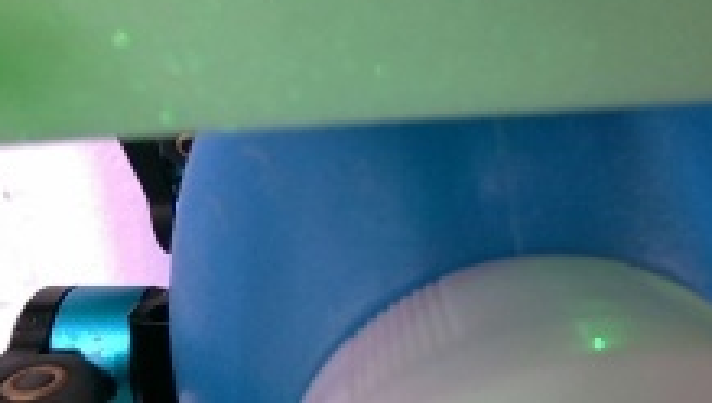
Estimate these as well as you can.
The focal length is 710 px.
The spot at 593,329 is at a depth of 0.06m.
The estimated depth of the spot at 577,277 from the camera is 0.07m.
In camera coordinates, the spot at 300,248 has a depth of 0.09m.
The depth at the spot at 216,365 is 0.09m.
The camera sees the spot at 450,294 at a depth of 0.08m.
The distance from the camera to the spot at 287,352 is 0.08m.
